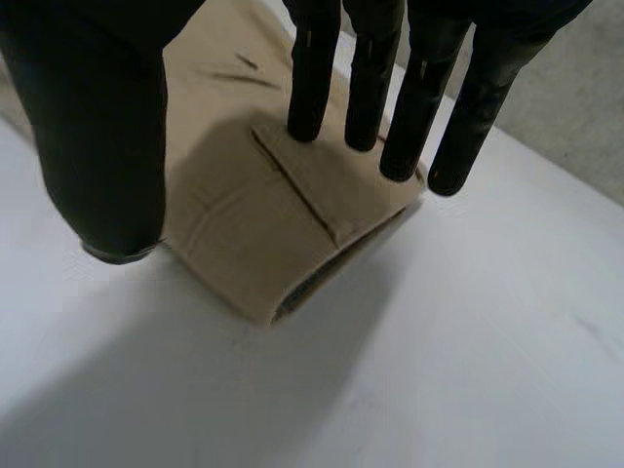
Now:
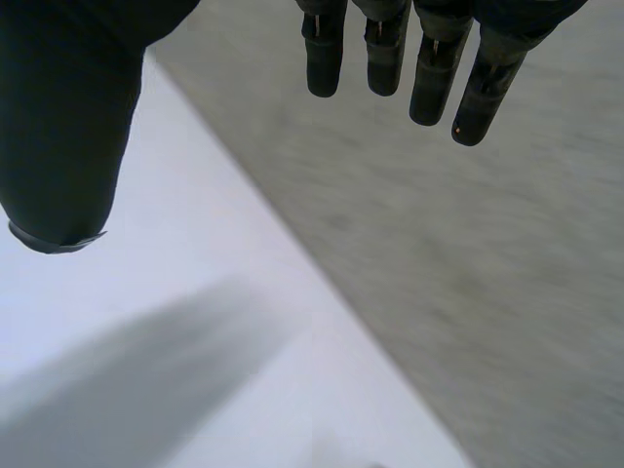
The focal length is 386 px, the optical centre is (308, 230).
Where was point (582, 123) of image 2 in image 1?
out of view
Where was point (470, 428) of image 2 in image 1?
out of view
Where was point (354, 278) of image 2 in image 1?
[533, 107]
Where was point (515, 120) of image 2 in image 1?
out of view
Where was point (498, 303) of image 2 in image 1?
out of view
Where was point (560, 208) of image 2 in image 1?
out of view
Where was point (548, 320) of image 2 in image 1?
out of view
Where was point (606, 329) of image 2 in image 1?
out of view
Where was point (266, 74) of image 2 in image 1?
out of view
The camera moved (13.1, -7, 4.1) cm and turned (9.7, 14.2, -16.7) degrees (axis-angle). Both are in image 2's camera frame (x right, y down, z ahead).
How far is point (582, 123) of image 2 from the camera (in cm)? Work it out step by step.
Match in image 1: out of view, so can't triangulate
Estimated depth ~ 45.2 cm
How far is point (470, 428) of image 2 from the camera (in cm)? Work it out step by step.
Match in image 1: out of view, so can't triangulate
Estimated depth ~ 54.9 cm
